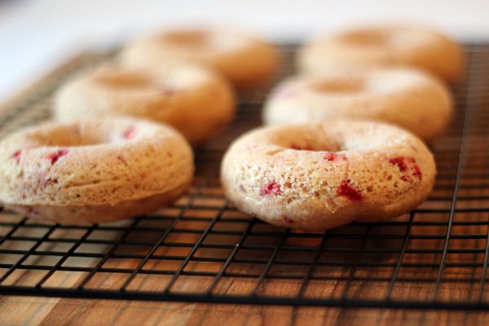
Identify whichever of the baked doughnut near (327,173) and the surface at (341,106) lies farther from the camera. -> surface at (341,106)
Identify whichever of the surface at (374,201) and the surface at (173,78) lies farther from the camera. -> surface at (173,78)
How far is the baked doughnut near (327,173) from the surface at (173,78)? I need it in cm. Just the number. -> 14.3
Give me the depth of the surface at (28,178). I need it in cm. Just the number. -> 31.0
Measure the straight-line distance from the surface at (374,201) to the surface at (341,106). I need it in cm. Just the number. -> 7.4
